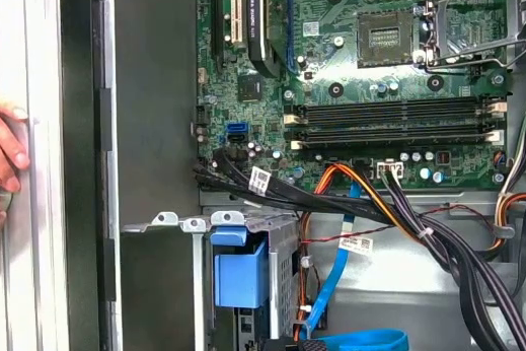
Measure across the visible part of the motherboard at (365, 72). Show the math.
Real size ≈ 24.5 cm
Endpoints: (198, 72), (508, 72)
Size in pixels = 508 - 198 = 310 px
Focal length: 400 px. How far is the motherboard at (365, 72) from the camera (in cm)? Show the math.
Distance = focal length × real size / size in pixels = 400 × 24.5 / 310 = 31.6 cm
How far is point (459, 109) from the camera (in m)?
0.297
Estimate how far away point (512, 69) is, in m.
0.303
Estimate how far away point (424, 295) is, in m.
0.330
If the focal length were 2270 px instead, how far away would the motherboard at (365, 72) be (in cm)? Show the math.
Distance = focal length × real size / size in pixels = 2270 × 24.5 / 310 = 179.4 cm
